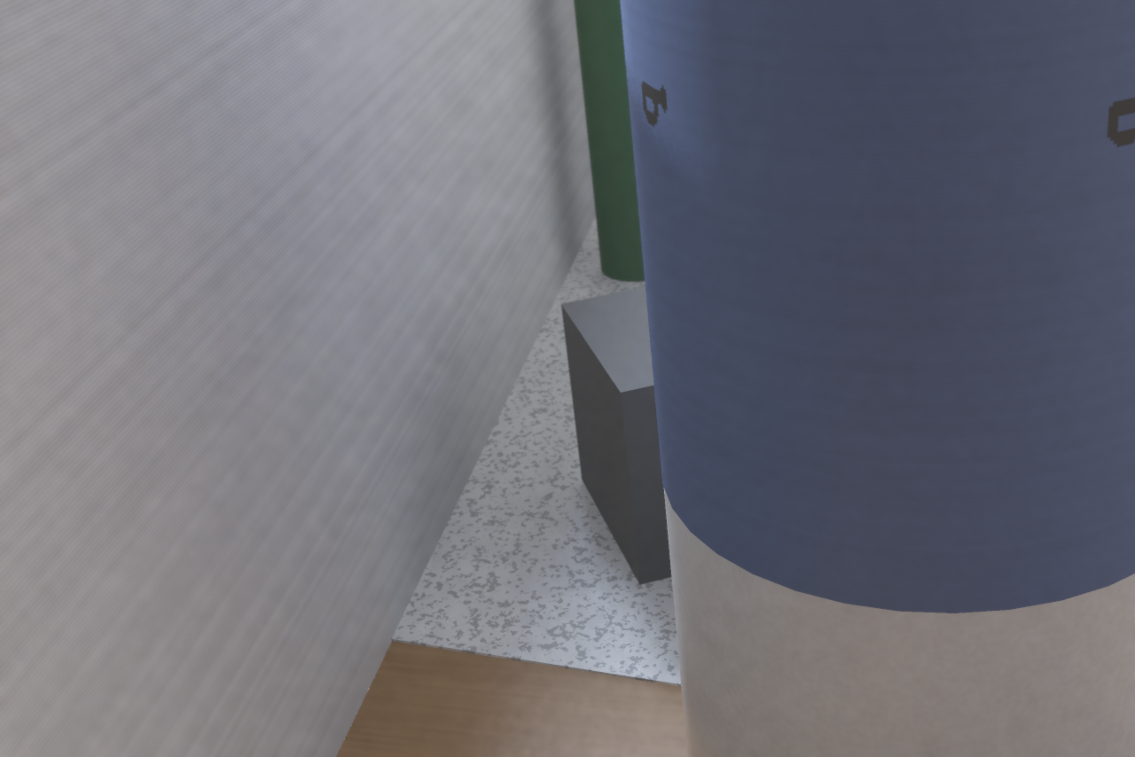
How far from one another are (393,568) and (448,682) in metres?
0.020

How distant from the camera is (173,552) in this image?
0.149m

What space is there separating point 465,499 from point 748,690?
0.311 feet

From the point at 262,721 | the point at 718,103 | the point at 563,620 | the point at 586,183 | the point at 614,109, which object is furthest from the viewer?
the point at 586,183

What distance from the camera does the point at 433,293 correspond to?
0.759 ft

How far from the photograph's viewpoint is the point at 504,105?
27.3 cm

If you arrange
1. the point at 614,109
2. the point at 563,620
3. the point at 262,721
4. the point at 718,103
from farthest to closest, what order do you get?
the point at 614,109, the point at 563,620, the point at 262,721, the point at 718,103

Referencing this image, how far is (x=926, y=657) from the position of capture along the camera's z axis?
0.471 feet

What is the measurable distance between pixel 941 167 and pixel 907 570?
4.1 cm

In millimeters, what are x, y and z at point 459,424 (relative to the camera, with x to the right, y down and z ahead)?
(-18, 8, 245)

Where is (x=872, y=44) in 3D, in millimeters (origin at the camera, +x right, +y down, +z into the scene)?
(24, -27, 117)

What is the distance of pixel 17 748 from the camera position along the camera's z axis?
12.3 cm

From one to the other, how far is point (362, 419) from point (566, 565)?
43mm

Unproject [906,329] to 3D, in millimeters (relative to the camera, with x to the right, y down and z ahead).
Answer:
(30, -4, 127)

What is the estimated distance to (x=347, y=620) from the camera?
0.642 feet

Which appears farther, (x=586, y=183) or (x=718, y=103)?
(x=586, y=183)

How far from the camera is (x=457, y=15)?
9.61 inches

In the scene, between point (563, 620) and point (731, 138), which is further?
point (563, 620)

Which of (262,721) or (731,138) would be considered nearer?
(731,138)

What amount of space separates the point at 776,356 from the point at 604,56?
17.2 cm

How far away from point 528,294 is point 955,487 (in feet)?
0.539

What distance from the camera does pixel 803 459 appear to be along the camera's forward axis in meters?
0.138

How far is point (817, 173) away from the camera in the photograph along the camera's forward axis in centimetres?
12.4
